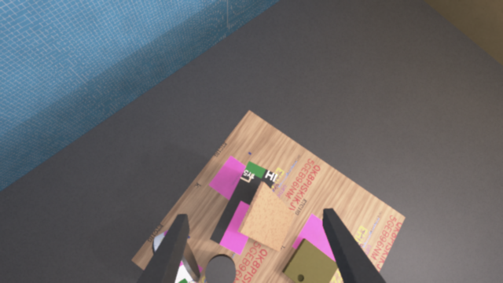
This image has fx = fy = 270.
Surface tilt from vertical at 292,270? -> 89°
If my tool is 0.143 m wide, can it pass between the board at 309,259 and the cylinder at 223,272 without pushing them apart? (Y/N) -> N
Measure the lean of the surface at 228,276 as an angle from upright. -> 90°
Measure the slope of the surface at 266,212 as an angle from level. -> 60°
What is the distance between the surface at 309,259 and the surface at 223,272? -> 0.137 m
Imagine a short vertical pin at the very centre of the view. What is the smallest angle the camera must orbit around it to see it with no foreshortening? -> 72°
